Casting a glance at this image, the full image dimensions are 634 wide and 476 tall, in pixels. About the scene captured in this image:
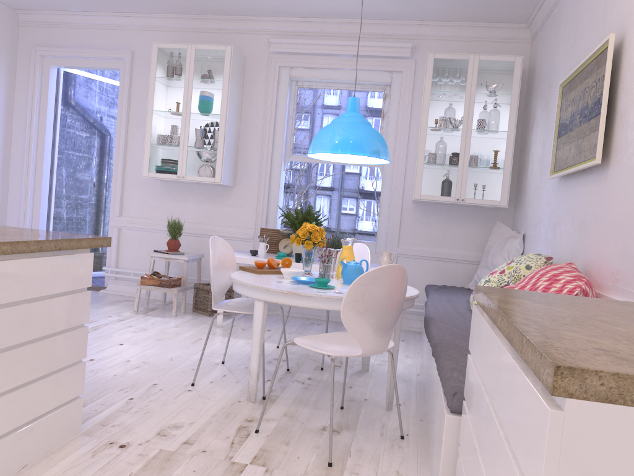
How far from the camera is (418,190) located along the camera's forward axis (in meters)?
4.90

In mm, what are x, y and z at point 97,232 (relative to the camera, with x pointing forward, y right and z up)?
(6761, -2703, 65)

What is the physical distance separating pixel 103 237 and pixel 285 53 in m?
3.63

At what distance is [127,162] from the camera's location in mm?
5807

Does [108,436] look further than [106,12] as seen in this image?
No

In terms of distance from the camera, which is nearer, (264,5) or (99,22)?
(264,5)

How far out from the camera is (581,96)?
3066mm

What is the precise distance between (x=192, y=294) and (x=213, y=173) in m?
1.33

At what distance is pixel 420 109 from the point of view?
527 centimetres

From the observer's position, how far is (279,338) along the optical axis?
14.7 ft

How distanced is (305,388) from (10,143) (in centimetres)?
473

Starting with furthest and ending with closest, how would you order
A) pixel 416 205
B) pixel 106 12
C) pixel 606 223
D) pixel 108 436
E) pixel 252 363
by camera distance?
pixel 106 12 → pixel 416 205 → pixel 252 363 → pixel 606 223 → pixel 108 436

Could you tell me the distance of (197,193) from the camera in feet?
18.6

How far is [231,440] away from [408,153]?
3.57 meters

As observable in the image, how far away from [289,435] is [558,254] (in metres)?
2.06

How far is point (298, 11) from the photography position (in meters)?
5.22

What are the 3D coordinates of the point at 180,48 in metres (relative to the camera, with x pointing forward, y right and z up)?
(5.25, -1.31, 1.82)

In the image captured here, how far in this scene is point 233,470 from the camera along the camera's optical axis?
2.15 metres

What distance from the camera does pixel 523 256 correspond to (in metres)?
3.35

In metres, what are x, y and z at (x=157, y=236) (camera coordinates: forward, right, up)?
(5.77, -1.68, 0.02)

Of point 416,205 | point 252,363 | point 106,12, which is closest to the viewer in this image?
point 252,363

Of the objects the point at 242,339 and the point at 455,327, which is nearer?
the point at 455,327

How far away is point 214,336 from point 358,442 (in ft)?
6.74
